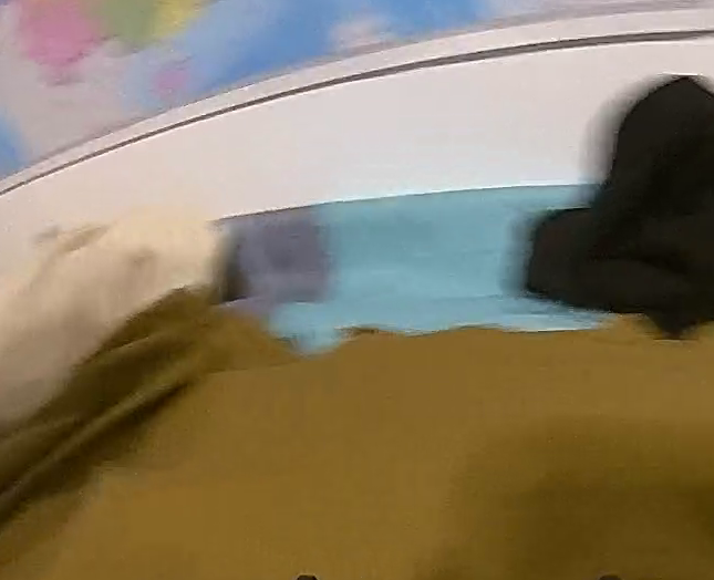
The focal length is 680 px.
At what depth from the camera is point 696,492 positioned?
183 millimetres

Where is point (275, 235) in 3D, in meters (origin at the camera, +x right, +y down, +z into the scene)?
(-0.069, -0.047, 0.576)

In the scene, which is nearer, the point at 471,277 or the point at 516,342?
the point at 516,342

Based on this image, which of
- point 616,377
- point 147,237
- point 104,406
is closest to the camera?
point 616,377

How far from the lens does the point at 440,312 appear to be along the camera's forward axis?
415 millimetres

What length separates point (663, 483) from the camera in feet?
0.625

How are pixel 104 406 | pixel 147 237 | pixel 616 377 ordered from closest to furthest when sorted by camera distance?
pixel 616 377 < pixel 104 406 < pixel 147 237

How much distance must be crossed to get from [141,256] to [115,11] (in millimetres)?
208

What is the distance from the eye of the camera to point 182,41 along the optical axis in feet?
1.646

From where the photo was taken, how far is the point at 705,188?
31.2cm

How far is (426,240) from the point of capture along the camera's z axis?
49.8 centimetres

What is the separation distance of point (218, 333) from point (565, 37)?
10.54 inches

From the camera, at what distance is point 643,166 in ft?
1.046

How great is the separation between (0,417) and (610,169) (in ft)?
1.484

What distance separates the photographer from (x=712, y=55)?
32.5 cm

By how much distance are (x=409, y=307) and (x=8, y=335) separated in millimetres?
306

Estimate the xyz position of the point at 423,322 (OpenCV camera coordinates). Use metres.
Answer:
(0.040, 0.020, 0.410)

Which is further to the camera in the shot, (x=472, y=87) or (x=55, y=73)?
(x=55, y=73)

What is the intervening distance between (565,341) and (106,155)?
50.1 cm

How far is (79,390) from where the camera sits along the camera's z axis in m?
0.376

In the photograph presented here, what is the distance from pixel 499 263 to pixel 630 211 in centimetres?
11.9

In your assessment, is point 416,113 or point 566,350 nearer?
point 566,350

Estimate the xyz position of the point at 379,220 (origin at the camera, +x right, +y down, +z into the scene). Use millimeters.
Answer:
(16, -53, 516)
